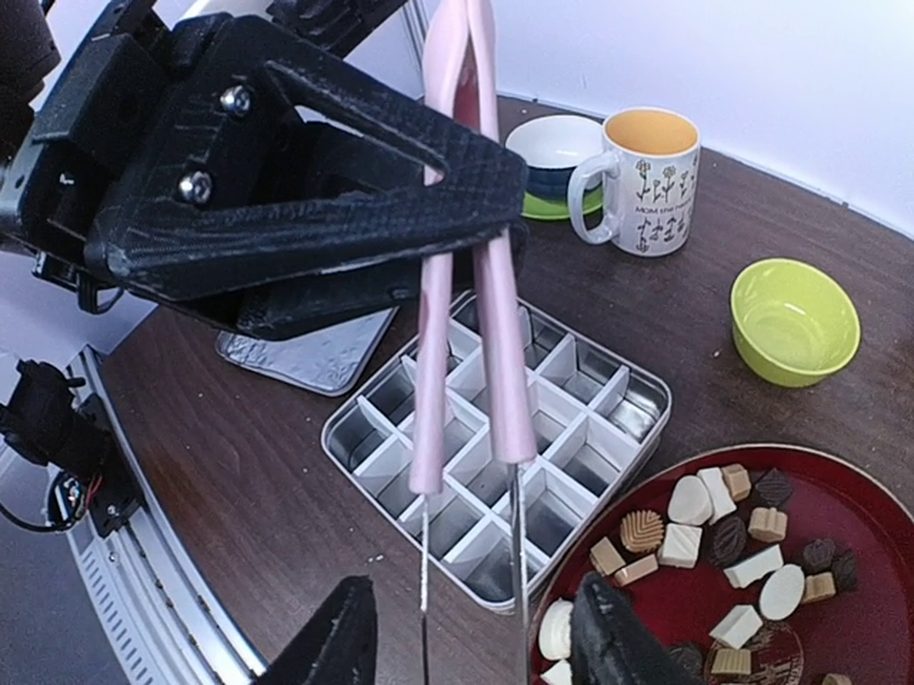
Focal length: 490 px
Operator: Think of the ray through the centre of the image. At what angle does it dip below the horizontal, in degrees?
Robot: 52
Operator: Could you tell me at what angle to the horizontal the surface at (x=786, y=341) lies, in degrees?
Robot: 5
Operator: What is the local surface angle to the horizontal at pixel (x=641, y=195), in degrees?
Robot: 90
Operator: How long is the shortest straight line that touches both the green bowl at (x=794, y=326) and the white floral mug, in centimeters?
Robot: 7.5
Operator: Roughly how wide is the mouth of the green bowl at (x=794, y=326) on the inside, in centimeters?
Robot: 10.6
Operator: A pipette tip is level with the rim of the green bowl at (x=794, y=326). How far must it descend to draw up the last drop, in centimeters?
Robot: 4.2
